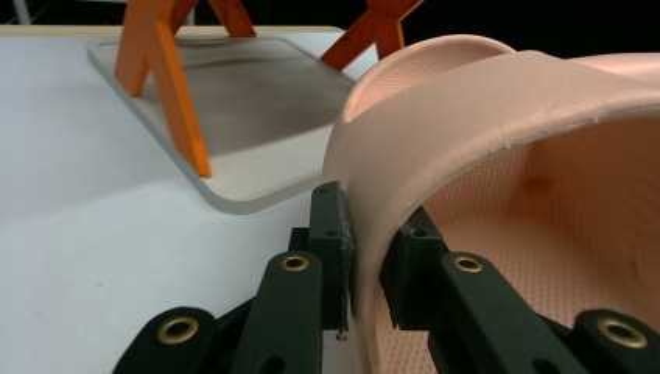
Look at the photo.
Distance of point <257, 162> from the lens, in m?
about 0.238 meters

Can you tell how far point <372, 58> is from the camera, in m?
about 0.520 meters

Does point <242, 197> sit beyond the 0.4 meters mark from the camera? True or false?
false

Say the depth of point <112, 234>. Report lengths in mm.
about 177 millimeters

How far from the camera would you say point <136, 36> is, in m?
about 0.214 meters

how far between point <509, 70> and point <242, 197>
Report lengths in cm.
about 15.9 centimeters

